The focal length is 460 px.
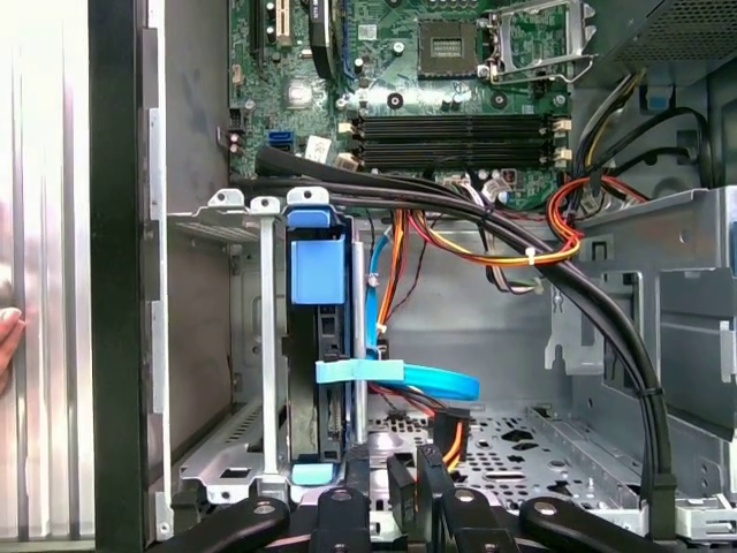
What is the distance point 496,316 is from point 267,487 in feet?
0.716

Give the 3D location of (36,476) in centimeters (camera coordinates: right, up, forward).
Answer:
(-26.0, -15.2, 35.2)

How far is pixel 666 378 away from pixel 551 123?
0.183m

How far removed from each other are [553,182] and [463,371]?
0.154 meters

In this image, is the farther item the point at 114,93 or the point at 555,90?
the point at 555,90

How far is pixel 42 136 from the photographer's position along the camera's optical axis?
34.7 cm

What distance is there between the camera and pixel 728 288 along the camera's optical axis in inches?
7.09

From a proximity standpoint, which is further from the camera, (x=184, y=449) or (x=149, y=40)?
(x=184, y=449)

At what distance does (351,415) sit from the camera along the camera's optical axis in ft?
0.655

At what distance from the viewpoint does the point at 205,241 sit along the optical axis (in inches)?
11.21

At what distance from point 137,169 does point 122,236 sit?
0.026m

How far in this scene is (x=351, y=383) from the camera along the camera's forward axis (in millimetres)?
201

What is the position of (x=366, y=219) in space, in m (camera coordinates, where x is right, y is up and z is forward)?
(-0.001, 0.045, 0.331)

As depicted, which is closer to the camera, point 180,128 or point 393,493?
point 393,493

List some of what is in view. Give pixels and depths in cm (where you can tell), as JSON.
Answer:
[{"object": "blue cable", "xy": [397, 373]}, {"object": "disk", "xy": [318, 345], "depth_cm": 19.4}]

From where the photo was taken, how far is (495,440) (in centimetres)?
28.8

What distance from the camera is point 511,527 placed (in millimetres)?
110

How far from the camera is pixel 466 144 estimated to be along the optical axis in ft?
1.057
